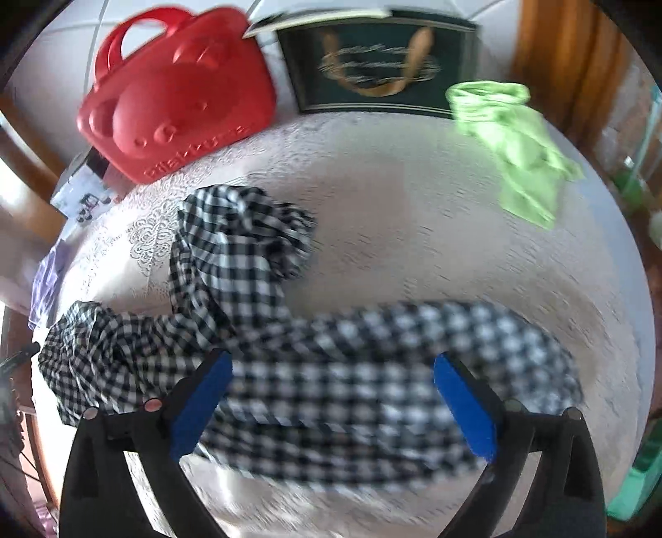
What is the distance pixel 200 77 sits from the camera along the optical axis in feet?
0.692

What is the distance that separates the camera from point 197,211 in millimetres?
255

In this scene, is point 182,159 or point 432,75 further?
point 182,159

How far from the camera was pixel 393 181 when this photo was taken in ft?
0.932

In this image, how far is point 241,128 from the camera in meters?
0.323

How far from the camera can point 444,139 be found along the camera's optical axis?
303 millimetres

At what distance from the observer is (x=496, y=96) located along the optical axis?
0.724 ft

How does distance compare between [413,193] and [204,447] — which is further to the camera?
[413,193]

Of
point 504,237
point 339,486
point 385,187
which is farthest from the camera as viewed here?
point 385,187

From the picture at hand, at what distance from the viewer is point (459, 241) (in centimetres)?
24.3

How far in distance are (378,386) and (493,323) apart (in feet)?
0.373

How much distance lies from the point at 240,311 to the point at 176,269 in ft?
0.428

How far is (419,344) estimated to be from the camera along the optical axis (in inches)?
7.98

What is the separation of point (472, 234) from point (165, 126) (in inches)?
16.40

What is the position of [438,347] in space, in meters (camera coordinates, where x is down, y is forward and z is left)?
(0.059, 0.199, -0.092)

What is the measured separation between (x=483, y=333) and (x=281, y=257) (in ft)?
0.651

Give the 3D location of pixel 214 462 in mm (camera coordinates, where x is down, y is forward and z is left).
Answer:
(183, 185, 117)

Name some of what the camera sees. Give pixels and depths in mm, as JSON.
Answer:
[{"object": "red case", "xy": [173, 99], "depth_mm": 219}, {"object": "green cloth", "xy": [517, 145], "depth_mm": 219}]
